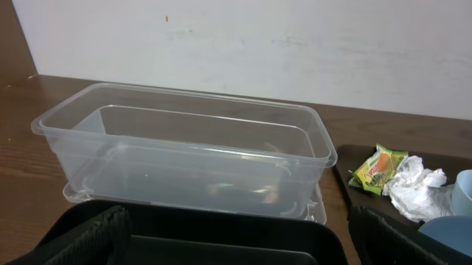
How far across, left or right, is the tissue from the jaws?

Right by 0.247 m.

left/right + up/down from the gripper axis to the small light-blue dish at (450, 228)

Right by 0.226 m, down by 0.130 m.

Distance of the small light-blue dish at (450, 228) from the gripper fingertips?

Around 0.284 m.

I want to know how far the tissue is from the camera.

Around 0.320 m.

